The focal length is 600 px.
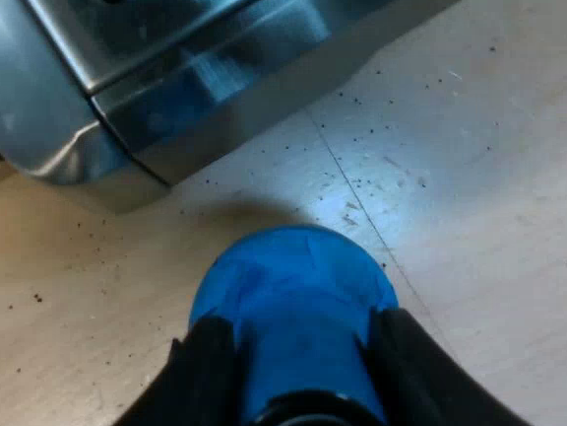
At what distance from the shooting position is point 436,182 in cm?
18.5

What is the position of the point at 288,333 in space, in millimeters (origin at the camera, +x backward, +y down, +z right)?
(-103, 21, 1)

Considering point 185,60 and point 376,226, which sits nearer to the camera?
point 185,60

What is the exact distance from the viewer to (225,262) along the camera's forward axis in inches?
5.36

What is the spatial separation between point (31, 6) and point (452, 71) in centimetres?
12.0

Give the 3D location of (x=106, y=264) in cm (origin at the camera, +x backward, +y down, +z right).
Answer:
(-17.6, 1.5, -5.2)

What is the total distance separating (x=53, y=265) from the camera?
6.88 inches

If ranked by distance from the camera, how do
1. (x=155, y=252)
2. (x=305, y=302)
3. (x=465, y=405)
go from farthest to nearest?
(x=155, y=252) > (x=305, y=302) > (x=465, y=405)

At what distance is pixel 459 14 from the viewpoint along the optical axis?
0.181 m

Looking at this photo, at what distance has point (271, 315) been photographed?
4.43 inches

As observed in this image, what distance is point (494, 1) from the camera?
0.182 metres

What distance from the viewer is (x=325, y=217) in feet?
0.599

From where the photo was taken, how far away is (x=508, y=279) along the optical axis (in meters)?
0.191

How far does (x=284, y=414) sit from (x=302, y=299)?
0.120 ft

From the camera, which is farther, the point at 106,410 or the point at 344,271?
the point at 106,410

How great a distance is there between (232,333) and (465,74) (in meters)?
0.117

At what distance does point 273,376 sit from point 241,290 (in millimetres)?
37

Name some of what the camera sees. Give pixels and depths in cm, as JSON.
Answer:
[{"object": "blue tamper", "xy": [292, 285], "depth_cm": 12.2}]
